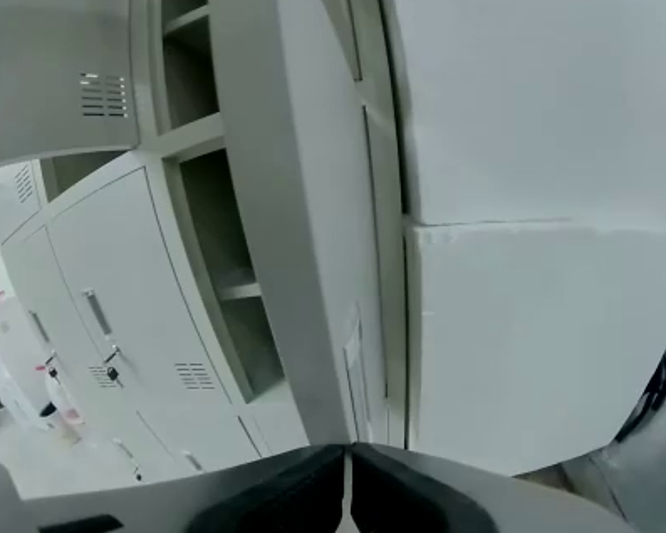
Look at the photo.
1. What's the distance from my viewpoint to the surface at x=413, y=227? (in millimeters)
Estimated at 259 millimeters.
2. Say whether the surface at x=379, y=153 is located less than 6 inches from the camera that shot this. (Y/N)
N.
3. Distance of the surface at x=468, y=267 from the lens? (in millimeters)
The camera is 241 millimeters from the surface at x=468, y=267.
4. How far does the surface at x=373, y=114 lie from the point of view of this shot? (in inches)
About 10.6 inches from the camera.
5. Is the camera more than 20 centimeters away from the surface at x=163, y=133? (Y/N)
Y.
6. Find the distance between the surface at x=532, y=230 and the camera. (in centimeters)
I'd estimate 22.7 centimeters.
